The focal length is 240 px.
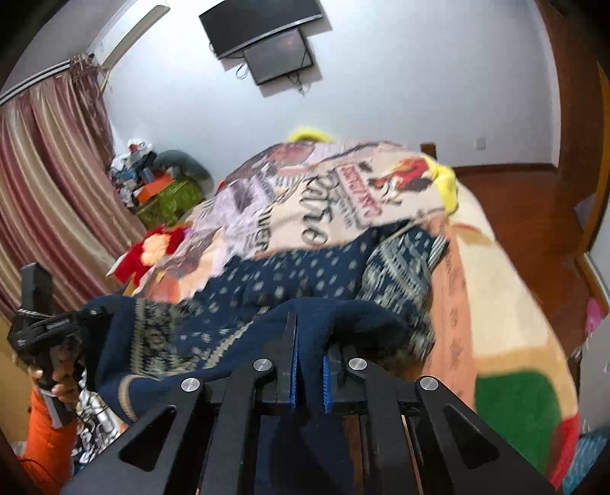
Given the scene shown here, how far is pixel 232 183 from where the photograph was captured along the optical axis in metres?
0.820

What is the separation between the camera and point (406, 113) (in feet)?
3.982

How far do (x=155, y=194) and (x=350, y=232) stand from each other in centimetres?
156.9

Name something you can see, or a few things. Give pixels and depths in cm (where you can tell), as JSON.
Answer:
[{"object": "bed", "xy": [507, 289], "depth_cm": 21.9}, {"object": "cluttered green box", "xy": [168, 198], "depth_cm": 147.8}, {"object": "striped curtain", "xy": [46, 183]}]

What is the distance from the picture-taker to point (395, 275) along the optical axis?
0.900 ft

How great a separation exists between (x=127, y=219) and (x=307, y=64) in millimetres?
1760

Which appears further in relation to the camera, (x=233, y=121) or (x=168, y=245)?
(x=233, y=121)

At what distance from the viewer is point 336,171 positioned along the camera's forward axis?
59.2cm

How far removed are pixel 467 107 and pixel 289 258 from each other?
64.57 inches

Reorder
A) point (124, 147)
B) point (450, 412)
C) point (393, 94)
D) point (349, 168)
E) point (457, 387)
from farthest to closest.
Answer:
point (124, 147), point (393, 94), point (349, 168), point (457, 387), point (450, 412)

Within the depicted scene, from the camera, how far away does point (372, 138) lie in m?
1.388

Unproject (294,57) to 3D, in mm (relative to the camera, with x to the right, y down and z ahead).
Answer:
(-72, -1184, 1013)

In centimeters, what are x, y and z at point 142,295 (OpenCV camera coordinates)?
(-42.8, 10.0, 49.4)

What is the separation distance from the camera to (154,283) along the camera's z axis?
0.512 m

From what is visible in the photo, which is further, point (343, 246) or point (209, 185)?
point (209, 185)

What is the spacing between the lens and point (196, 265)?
58.1 cm

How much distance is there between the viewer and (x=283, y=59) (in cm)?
102.8

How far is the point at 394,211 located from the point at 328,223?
134 millimetres
